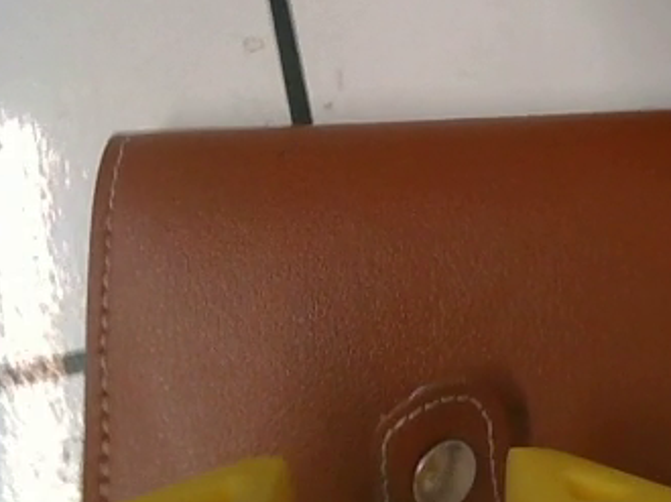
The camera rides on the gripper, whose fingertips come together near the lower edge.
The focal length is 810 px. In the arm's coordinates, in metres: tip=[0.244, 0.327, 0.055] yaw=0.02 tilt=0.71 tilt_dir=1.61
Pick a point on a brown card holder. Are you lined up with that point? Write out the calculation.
Brown card holder: at (346, 301)
Where the gripper would land, going straight down: (399, 479)
Error right in the image ≈ -0.007 m
Error up in the image ≈ 0.025 m
Image right, in the arm's axes = (cos(yaw), sin(yaw)) = (cos(0.02), sin(0.02)) = (1.000, 0.020)
Image up, in the arm's axes = (-sin(yaw), cos(yaw)) = (-0.020, 1.000)
Move = error right * image right + error up * image up = -0.007 * (1.000, 0.020) + 0.025 * (-0.020, 1.000) = (-0.007, 0.025) m
Goal = tip + move = (0.244, 0.327) + (-0.007, 0.025) = (0.237, 0.352) m
Distance to move = sqrt((-0.007)^2 + 0.025^2) = 0.026 m
Lined up (within 0.02 m)? 0.026 >= 0.02, so no
